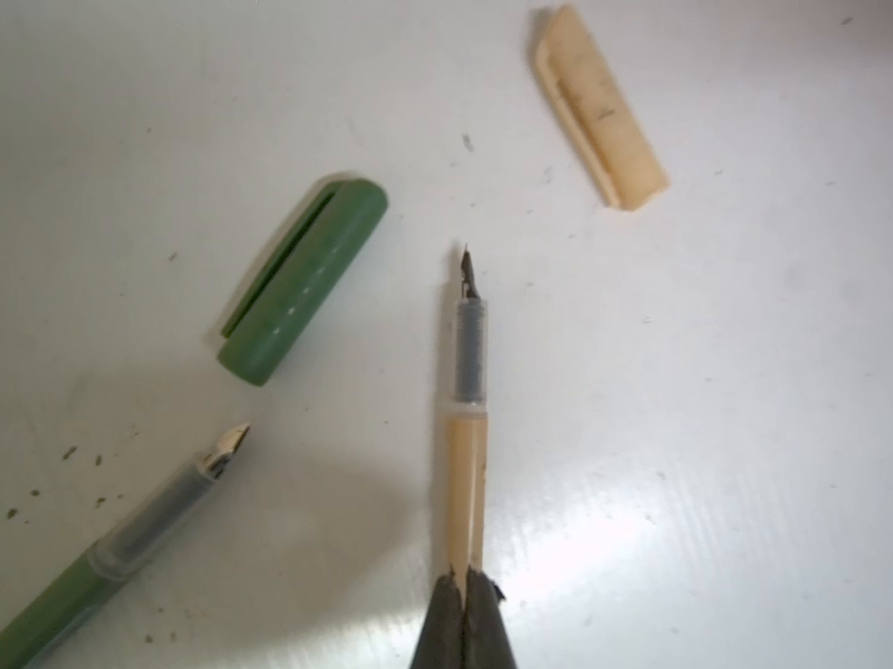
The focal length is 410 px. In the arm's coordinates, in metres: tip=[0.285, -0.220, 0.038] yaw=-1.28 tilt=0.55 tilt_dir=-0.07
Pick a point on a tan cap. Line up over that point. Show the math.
Tan cap: at (601, 108)
Spot straight below the gripper: (441, 556)
Error right in the picture ~ 0.045 m
Error up in the picture ~ 0.122 m
Picture right, in the arm's axes = (cos(yaw), sin(yaw)) = (cos(-1.28), sin(-1.28)) = (0.287, -0.958)
Picture up, in the arm's axes = (-sin(yaw), cos(yaw)) = (0.958, 0.287)
Move = error right * picture right + error up * picture up = 0.045 * (0.287, -0.958) + 0.122 * (0.958, 0.287) = (0.130, -0.008) m
Target = tip + move = (0.285, -0.220) + (0.130, -0.008) = (0.415, -0.228) m
Distance to move = sqrt(0.130**2 + (-0.008)**2) = 0.130 m
Lined up already (within 0.02 m)? 0.130 >= 0.02, so no
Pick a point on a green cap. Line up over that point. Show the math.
Green cap: at (304, 280)
Spot straight below the gripper: (441, 556)
Error right in the picture ~ -0.037 m
Error up in the picture ~ 0.073 m
Picture right, in the arm's axes = (cos(yaw), sin(yaw)) = (cos(-1.28), sin(-1.28)) = (0.287, -0.958)
Picture up, in the arm's axes = (-sin(yaw), cos(yaw)) = (0.958, 0.287)
Move = error right * picture right + error up * picture up = -0.037 * (0.287, -0.958) + 0.073 * (0.958, 0.287) = (0.059, 0.056) m
Target = tip + move = (0.285, -0.220) + (0.059, 0.056) = (0.344, -0.164) m
Distance to move = sqrt(0.059**2 + 0.056**2) = 0.081 m
Lined up already (within 0.02 m)? 0.081 >= 0.02, so no
